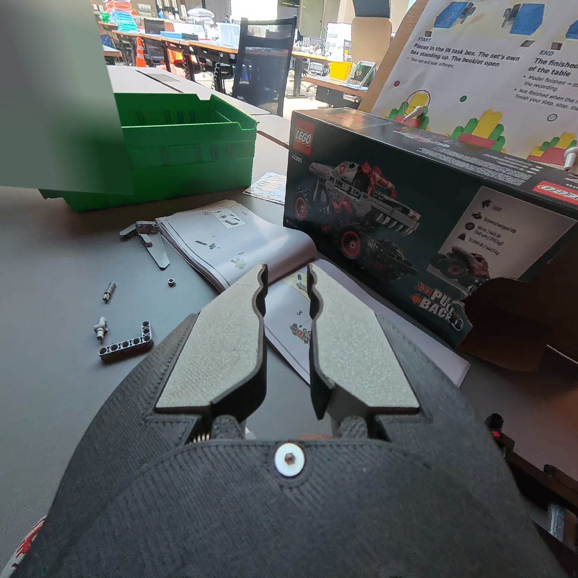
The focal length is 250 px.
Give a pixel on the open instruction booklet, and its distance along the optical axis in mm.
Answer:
(229, 237), 322 mm

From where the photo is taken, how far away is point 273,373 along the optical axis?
0.677 feet

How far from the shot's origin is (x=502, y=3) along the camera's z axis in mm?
262

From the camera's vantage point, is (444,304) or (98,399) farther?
(444,304)

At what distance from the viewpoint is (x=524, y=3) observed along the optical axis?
0.252m

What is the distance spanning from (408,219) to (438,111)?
189 millimetres

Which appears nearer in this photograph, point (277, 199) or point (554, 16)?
point (554, 16)

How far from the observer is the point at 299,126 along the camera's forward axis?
267mm

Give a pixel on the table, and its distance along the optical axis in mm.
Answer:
(41, 314), 226 mm

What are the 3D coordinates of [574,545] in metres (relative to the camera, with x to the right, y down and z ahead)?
(0.156, 0.140, 0.136)

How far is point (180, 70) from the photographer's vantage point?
425.5 centimetres

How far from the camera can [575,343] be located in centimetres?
23.5

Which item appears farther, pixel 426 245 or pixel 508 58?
pixel 508 58

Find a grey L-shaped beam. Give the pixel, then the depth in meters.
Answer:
(127, 341), 0.207 meters

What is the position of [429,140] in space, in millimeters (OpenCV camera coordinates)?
(128, -136, 228)

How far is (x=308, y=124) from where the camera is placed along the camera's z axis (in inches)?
10.10

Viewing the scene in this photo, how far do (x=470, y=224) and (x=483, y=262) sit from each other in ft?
0.100

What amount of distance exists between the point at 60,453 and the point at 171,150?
349 mm

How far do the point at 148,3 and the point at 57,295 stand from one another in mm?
7698

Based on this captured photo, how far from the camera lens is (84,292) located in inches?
9.77
